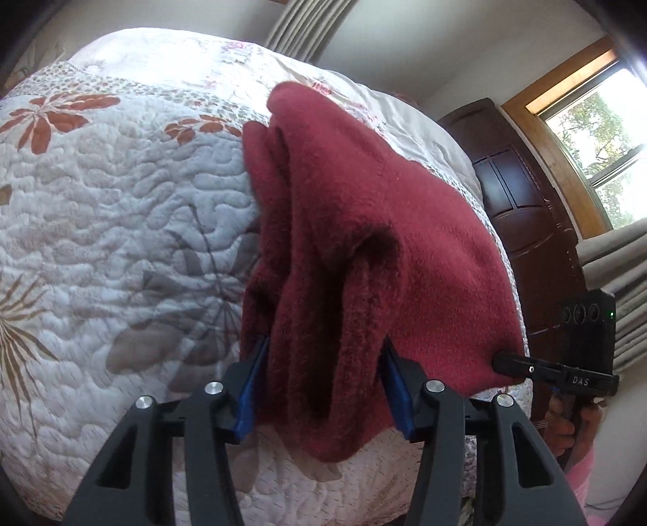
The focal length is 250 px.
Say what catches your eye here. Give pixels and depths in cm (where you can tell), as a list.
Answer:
- dark wooden door (526, 202): 81.2 cm
- floral quilt (121, 223): 12.4 cm
- window (599, 134)
- dark red knitted garment (384, 227): 9.9 cm

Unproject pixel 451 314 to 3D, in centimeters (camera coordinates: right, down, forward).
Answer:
(8.4, 2.5, 14.5)

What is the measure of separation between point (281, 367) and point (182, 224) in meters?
0.108

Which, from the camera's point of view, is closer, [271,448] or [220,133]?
[271,448]

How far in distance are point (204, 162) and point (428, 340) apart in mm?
200

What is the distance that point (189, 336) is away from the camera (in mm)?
116

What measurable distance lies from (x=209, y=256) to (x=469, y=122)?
1625mm

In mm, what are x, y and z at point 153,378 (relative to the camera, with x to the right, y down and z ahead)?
(-89, 54, 100)

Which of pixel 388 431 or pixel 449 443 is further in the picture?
pixel 388 431

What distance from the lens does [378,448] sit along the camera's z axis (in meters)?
0.150

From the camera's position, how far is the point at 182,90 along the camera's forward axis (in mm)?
244

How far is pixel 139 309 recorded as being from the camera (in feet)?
0.363

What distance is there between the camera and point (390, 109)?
0.876m

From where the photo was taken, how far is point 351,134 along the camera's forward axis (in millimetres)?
144

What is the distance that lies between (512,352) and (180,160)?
32.3cm

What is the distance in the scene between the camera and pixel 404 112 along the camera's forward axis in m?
0.893

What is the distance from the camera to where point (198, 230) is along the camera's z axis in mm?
140
